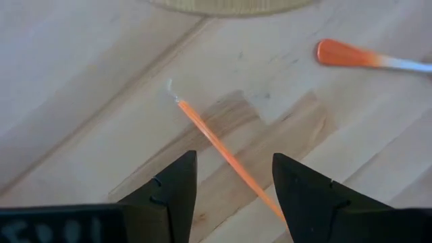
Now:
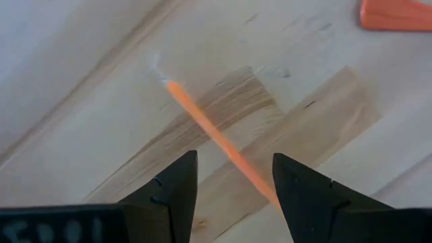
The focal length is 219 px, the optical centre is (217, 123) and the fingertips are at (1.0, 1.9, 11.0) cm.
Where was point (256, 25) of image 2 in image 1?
[245, 60]
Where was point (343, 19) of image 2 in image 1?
[306, 57]
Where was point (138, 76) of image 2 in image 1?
[156, 96]
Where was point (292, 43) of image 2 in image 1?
[271, 73]
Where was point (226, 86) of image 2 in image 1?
[222, 104]
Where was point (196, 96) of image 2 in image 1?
[200, 112]
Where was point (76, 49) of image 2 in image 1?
[106, 77]
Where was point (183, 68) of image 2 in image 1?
[191, 90]
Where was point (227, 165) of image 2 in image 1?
[224, 166]
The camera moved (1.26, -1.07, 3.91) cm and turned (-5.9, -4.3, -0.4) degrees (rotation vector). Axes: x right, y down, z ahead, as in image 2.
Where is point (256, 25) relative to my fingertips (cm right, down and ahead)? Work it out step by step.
Match in image 1: (245, 60)
Lens distortion: small
Without the rotation = (245, 60) rotated by (5.9, 4.3, 0.4) degrees = (264, 34)
Shift in y = 34 - 25 = 9 px, too small to triangulate
Depth ≈ 12.7 cm
Right of the camera = (x - centre x) · depth / focal length = (256 - 217) · 12.7 / 219 = 2.3 cm
Down from the camera = (y - centre y) · depth / focal length = (25 - 123) · 12.7 / 219 = -5.7 cm
Offset = (right, down, depth) - fingertips = (2.3, -5.7, 12.7) - (1.0, 1.9, 11.0) = (1.3, -7.6, 1.7) cm
If I closed now, would that point be between the fingertips? no
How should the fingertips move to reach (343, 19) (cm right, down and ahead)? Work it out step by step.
Match in image 1: (306, 57)
Lens distortion: small
Without the rotation = (306, 57) rotated by (5.9, 4.3, 0.4) degrees = (330, 29)
Shift in x = 330 - 343 = -13 px
Pixels from centre = 330 - 217 = 113 px
Depth = (focal length · move right - pixels from centre · move ahead) / shift = (219 · 1.26 - 113 · 3.91) / (-13) = (275.94 - 441.83) / (-13) = -165.89 / (-13) = 12.8 cm
Right of the camera ≈ 7.5 cm
Down from the camera ≈ -6.2 cm
Offset = (right, down, depth) - fingertips = (7.5, -6.2, 12.8) - (1.0, 1.9, 11.0) = (6.5, -8.1, 1.8) cm
If I closed now, would that point be between the fingertips? no
